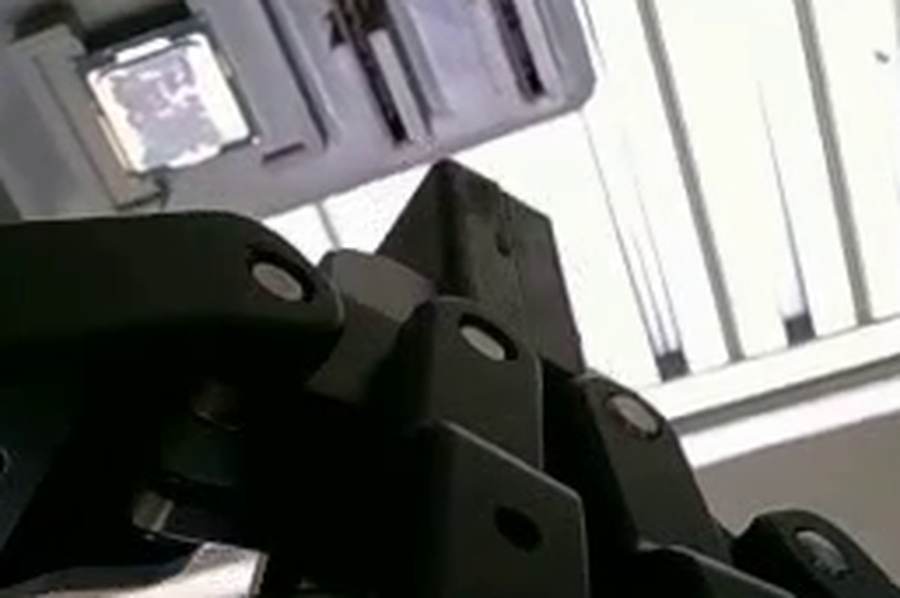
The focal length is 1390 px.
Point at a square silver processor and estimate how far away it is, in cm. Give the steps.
Pixel: (169, 103)
Endpoints: (105, 129), (227, 77)
Size in pixels = sqrt((227 - 105)^2 + (129 - 77)^2) = 133 px
Actual size: about 3.5 cm
Depth = focal length * actual size / size in pixels = 1390 * 3.5 / 133 = 36.6 cm
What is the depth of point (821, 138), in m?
0.38
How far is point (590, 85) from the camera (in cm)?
36.4
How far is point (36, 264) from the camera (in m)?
0.10
